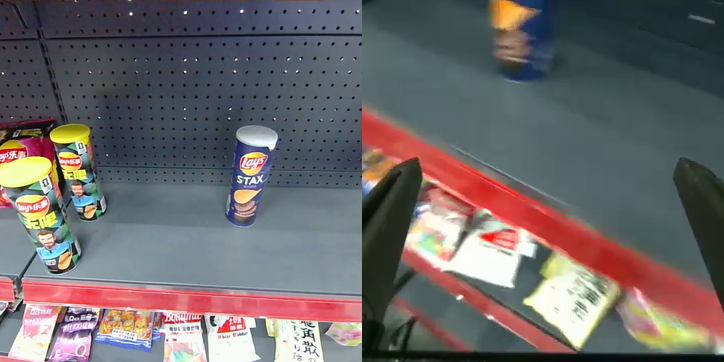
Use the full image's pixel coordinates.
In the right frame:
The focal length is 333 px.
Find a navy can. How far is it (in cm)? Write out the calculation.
Pixel: (522, 40)
Opposite edges: (494, 41), (553, 40)
Apparent size = sqrt((553 - 494)^2 + (41 - 40)^2) = 59 px
True size: about 7.4 cm
Distance = focal length * true size / apparent size = 333 * 7.4 / 59 = 41.8 cm
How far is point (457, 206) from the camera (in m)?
0.745
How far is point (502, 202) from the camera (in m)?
0.334
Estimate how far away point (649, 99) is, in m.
0.443
